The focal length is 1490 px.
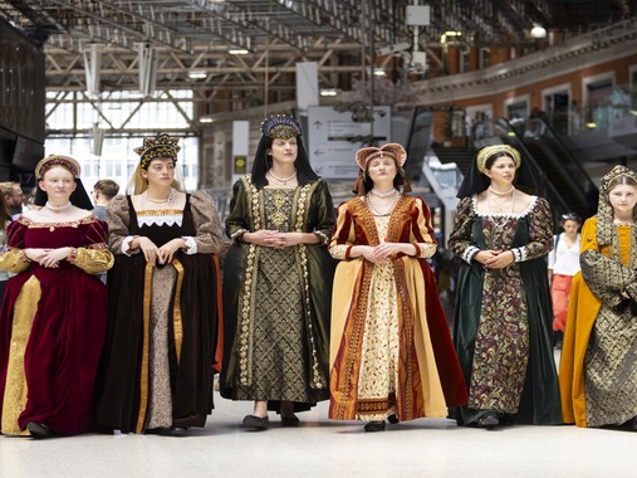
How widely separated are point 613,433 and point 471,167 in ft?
5.72

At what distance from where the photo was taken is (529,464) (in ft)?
22.3

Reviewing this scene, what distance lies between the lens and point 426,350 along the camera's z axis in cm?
823

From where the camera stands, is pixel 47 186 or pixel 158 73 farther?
pixel 158 73

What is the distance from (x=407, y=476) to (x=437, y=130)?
29664 millimetres

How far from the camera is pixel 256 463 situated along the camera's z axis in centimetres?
681

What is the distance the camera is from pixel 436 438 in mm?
7909

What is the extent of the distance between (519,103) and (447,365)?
39017 millimetres

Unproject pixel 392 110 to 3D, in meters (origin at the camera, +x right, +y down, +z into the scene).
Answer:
(1.38, -2.40, 27.80)

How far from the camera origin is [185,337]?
8054mm

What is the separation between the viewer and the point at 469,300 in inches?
337

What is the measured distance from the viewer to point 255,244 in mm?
8389

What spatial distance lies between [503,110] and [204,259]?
133 ft

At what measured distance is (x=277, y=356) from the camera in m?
8.32

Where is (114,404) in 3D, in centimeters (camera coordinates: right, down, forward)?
(-109, 88, 800)

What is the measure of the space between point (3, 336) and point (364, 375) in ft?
6.45

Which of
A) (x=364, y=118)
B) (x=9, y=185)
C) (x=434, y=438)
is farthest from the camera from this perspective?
(x=364, y=118)

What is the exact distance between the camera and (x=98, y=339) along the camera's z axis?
808 centimetres

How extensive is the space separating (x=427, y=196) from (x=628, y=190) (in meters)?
24.3

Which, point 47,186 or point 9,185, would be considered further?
point 9,185

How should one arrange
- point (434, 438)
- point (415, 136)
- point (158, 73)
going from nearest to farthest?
point (434, 438) → point (415, 136) → point (158, 73)

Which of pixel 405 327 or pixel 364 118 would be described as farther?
pixel 364 118

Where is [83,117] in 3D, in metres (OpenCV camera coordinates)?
(-9.72, -5.02, 62.09)
